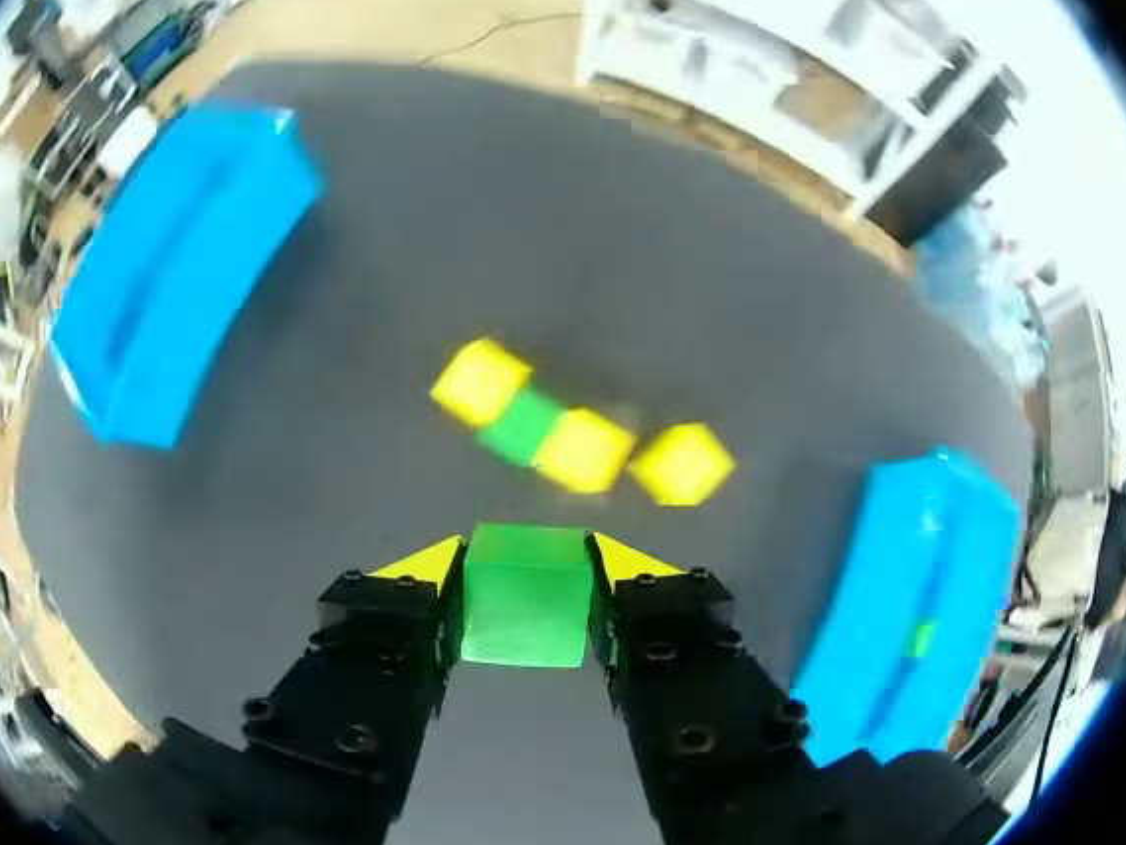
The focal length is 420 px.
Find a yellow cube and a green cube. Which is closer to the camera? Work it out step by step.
Yellow cube: at (485, 375), depth ≈ 19.6 cm
Green cube: at (525, 572), depth ≈ 11.1 cm
Comparison: 11.1 < 19.6
Closer: green cube
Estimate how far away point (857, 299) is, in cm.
24.6
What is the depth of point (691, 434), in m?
0.192
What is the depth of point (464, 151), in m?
0.259
